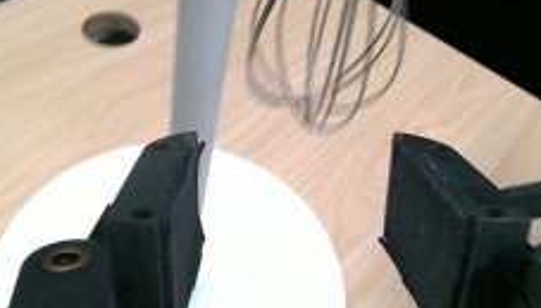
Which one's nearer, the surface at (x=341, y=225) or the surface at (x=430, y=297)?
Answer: The surface at (x=430, y=297)
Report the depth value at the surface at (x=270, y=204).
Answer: 35.3 centimeters
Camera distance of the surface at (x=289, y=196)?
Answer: 36.0 centimeters
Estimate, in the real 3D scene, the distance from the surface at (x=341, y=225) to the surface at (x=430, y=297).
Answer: 28.0 centimeters
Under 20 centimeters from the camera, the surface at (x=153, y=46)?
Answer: No
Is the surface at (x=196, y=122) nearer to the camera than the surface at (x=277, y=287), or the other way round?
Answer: The surface at (x=196, y=122)
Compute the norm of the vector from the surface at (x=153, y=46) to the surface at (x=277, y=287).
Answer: 24.6 centimeters
